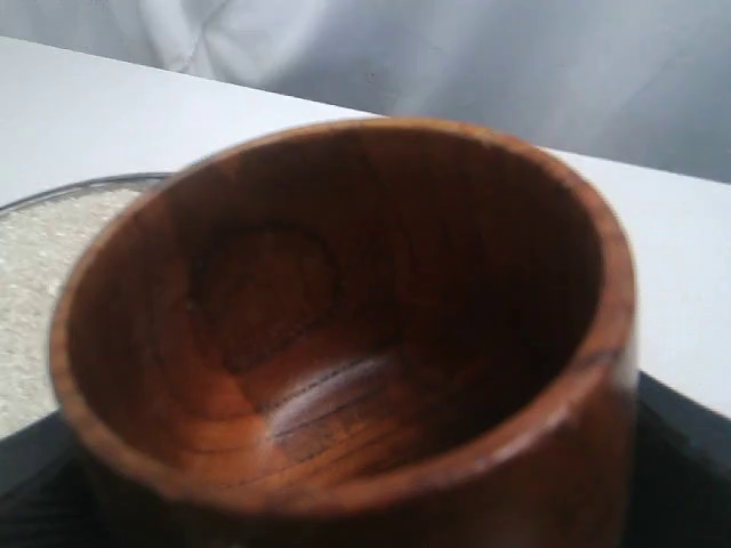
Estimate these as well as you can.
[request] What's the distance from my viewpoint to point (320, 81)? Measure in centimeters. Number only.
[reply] 72
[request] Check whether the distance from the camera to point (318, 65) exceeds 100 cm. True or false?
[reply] false
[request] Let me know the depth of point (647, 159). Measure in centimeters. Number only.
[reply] 54
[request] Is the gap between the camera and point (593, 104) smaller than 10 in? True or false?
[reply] false
